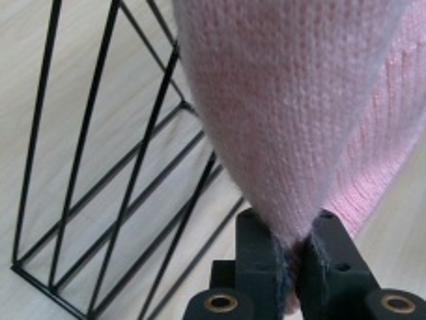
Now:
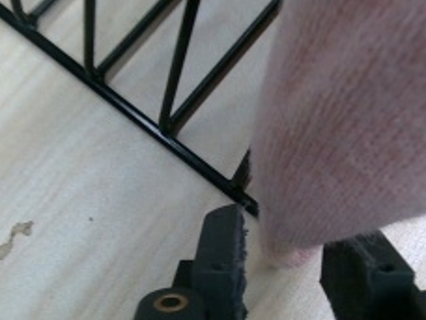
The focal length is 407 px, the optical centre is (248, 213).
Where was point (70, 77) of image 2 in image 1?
[75, 318]
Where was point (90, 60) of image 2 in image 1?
[89, 310]
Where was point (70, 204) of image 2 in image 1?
out of view
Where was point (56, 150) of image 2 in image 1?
out of view
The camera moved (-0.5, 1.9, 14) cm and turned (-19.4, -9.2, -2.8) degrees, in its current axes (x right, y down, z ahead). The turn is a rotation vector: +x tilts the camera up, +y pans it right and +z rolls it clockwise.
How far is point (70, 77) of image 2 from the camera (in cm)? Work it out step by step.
Match in image 1: (75, 318)
Lens distortion: small
Without the rotation = (75, 318) rotated by (19.4, 9.2, 2.8) degrees = (150, 170)
Disparity in y = 170 - 77 = 93 px
Pixels from centre = 170 - 213 = -43 px
Depth = (focal length * move down - pixels from centre * move ahead) / disparity = (407 * 1.9 - (-43) * 14) / 93 = (773.3 - (-602)) / 93 = 1375.3 / 93 = 14.8 cm
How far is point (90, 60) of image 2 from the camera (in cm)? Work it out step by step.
Match in image 1: (89, 310)
Lens distortion: small
Without the rotation = (89, 310) rotated by (19.4, 9.2, 2.8) degrees = (162, 163)
Disparity in y = 163 - 60 = 103 px
Pixels from centre = 163 - 213 = -50 px
Depth = (focal length * move down - pixels from centre * move ahead) / disparity = (407 * 1.9 - (-50) * 14) / 103 = (773.3 - (-700)) / 103 = 1473.3 / 103 = 14.3 cm
